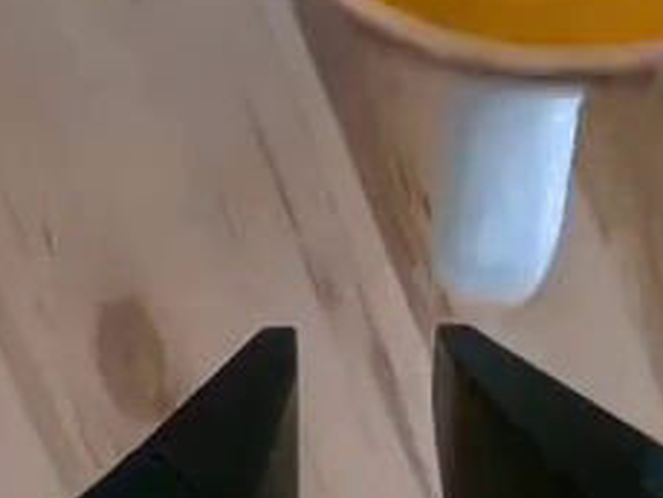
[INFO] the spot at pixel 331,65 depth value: 8 inches
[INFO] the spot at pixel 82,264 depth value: 9 inches
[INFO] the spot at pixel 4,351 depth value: 9 inches
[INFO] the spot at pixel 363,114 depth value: 8 inches
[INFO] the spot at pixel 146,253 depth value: 8 inches
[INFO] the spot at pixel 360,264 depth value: 8 inches
